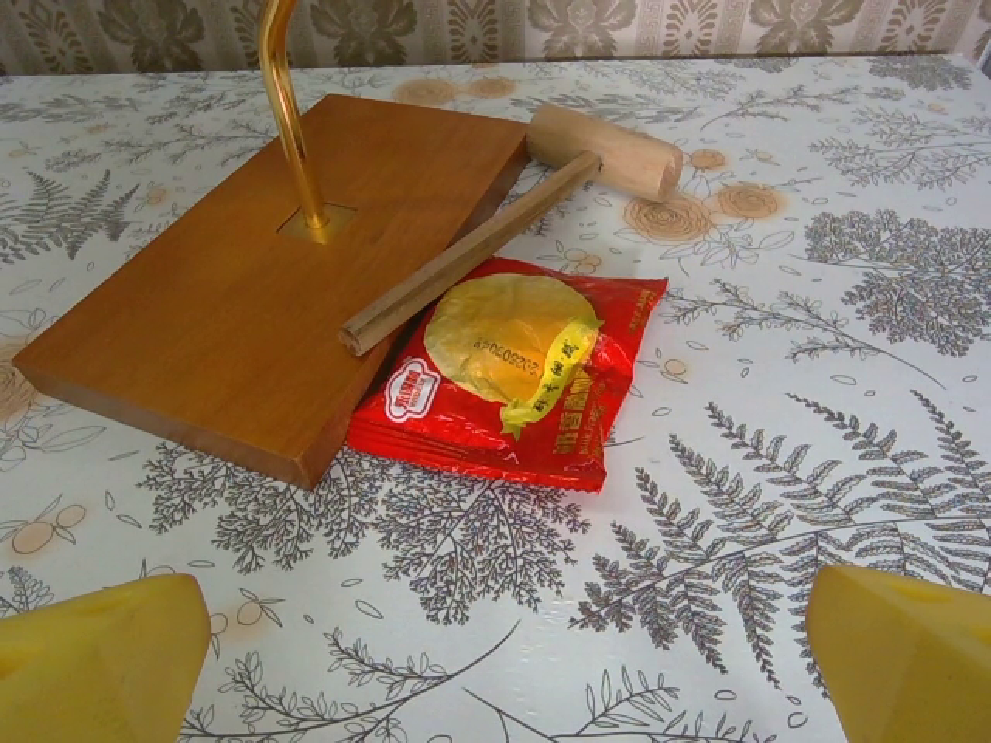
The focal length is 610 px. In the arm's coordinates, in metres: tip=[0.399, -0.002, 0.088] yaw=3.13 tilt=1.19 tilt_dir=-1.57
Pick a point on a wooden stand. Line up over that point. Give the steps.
Wooden stand: at (208, 347)
Spot straight below the gripper: (516, 721)
Gap right in the image ~ -0.104 m
Gap up in the image ~ 0.113 m
Image right, in the arm's axes = (cos(yaw), sin(yaw)) = (cos(3.13), sin(3.13)) = (-1.000, 0.012)
Image up, in the arm's axes = (-sin(yaw), cos(yaw)) = (-0.012, -1.000)
Move = gap right * image right + gap up * image up = -0.104 * (-1.000, 0.012) + 0.113 * (-0.012, -1.000) = (0.103, -0.114) m
New position = tip + move = (0.399, -0.002) + (0.103, -0.114) = (0.502, -0.116) m
Distance to move = sqrt(0.103**2 + (-0.114)**2) = 0.154 m
Lined up already (within 0.02 m)? 0.154 >= 0.02, so no
